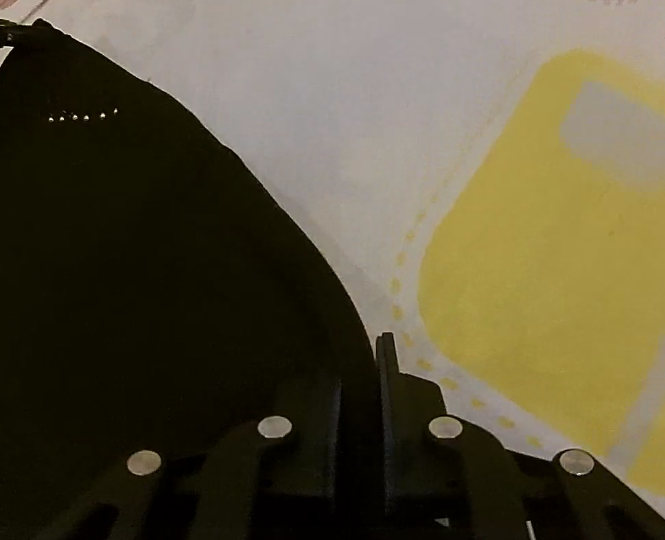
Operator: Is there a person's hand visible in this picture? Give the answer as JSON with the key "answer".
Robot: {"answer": "no"}
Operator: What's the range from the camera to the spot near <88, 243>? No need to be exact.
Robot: Estimated at 20 cm.
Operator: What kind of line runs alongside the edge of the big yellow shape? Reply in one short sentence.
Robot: A dashed yellow line follows its edge.
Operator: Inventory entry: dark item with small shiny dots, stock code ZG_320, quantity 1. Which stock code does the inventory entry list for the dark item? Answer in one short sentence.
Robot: The listed stock code is ZG_320.
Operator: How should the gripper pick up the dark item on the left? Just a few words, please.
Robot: Pinch its edge gently and lift
